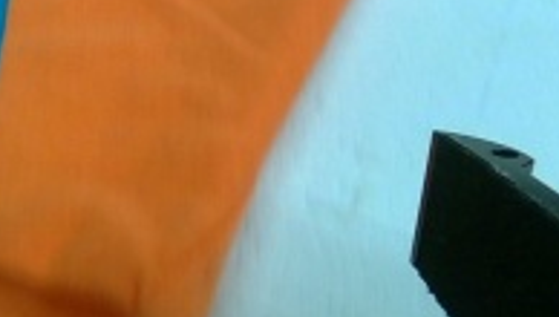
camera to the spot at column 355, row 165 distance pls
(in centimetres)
17.0 centimetres
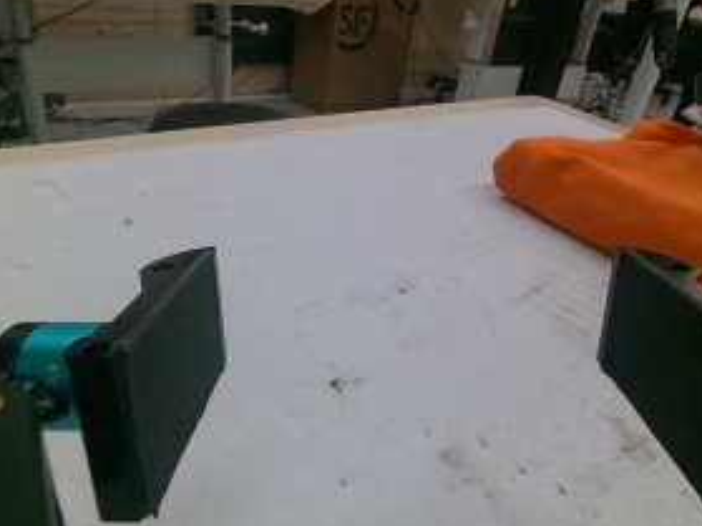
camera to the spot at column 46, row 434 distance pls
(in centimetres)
17.6 centimetres
